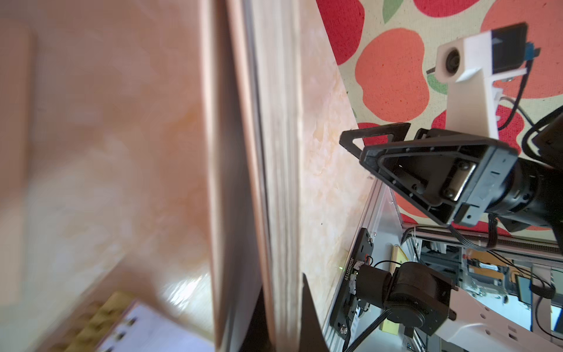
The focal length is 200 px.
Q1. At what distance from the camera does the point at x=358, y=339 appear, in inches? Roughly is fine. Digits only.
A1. 14

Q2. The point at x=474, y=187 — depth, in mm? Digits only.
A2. 138

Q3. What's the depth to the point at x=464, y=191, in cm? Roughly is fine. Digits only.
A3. 14

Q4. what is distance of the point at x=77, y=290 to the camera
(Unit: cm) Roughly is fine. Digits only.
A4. 13

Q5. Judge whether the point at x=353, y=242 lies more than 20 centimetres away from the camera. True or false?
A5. True

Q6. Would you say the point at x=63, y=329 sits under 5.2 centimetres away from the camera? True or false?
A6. False

